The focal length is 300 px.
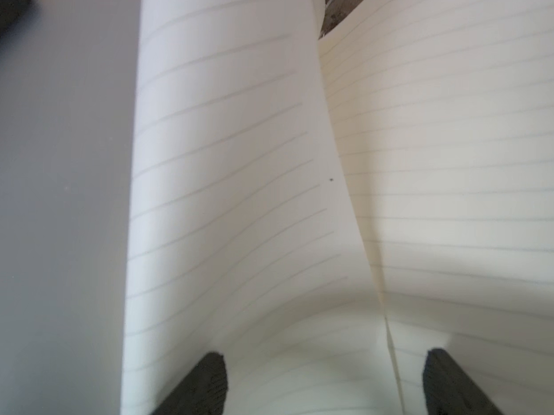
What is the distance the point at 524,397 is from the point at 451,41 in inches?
4.64

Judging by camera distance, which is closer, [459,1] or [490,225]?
[490,225]

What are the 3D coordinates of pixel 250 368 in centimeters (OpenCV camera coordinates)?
(-0.8, 5.3, 11.0)

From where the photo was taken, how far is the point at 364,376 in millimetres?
105

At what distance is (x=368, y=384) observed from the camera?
104 mm

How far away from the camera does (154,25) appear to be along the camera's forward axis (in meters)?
0.087

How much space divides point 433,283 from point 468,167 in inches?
1.63

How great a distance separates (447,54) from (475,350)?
0.339ft

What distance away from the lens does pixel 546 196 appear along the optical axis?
79 mm

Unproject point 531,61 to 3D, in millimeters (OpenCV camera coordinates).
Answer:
(89, -47, 89)

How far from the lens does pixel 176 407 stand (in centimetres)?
7.5

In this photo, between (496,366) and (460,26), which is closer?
(496,366)

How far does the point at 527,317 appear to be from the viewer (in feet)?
0.253

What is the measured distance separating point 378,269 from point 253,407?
65 mm

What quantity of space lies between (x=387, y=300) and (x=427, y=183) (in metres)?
0.045

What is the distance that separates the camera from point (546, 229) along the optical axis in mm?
77

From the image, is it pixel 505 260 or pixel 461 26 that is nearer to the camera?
pixel 505 260

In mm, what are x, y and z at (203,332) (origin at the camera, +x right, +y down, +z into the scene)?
(-21, 35, 97)

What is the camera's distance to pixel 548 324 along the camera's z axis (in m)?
0.073

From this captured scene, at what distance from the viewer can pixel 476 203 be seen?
94 mm
